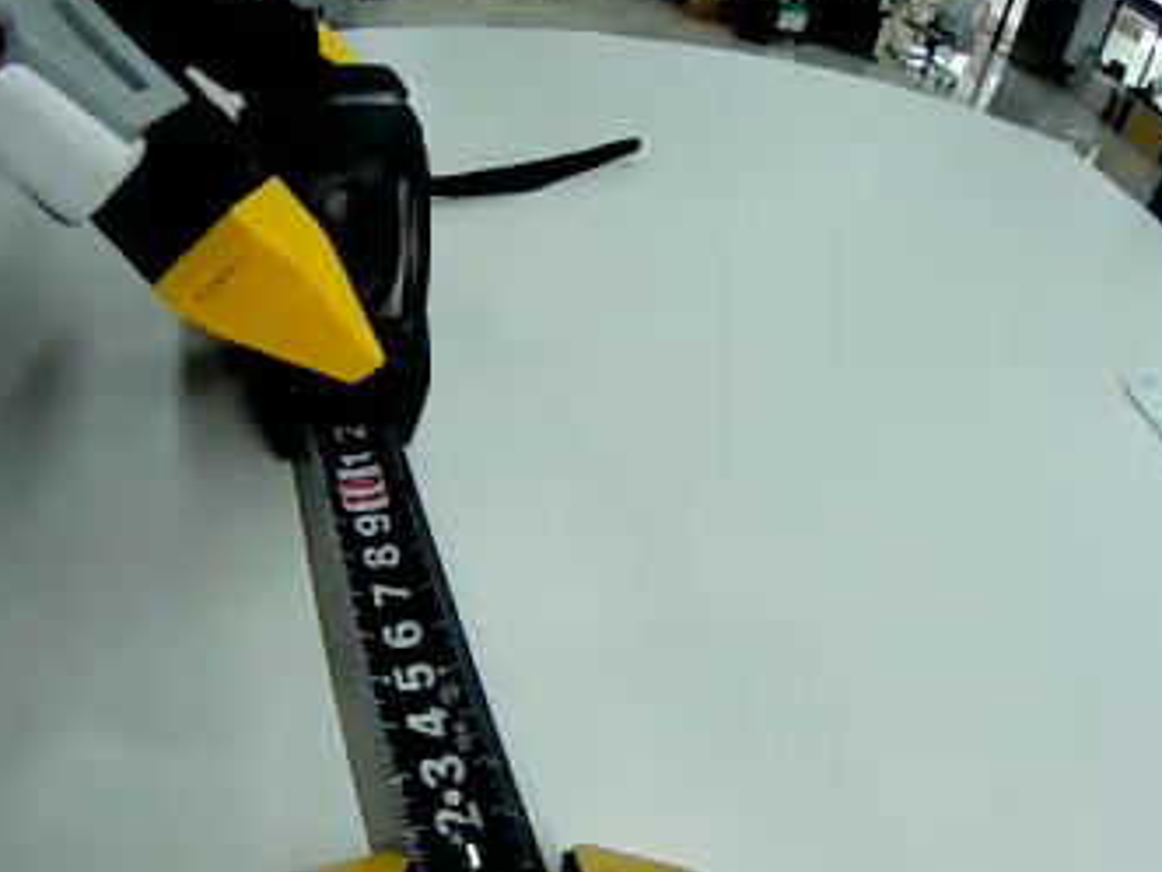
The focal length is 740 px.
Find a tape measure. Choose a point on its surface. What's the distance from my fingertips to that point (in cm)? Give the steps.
Where the fingertips would meet: at (518, 843), depth ≈ 12.5 cm
Tape measure: at (435, 779), depth ≈ 12.0 cm
Ahead = object depth - fingertip depth = 12.0 - 12.5 = -0.5 cm
Right of the fingertips ≈ -1.4 cm
Down from the fingertips ≈ -1.5 cm
Total distance = √(ahead² + right² + down²) = √((-0.5)² + (-1.4)² + (-1.5)²) = 2.1 cm
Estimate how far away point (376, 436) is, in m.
0.178
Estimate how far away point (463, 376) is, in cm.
21.3
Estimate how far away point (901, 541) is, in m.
0.192
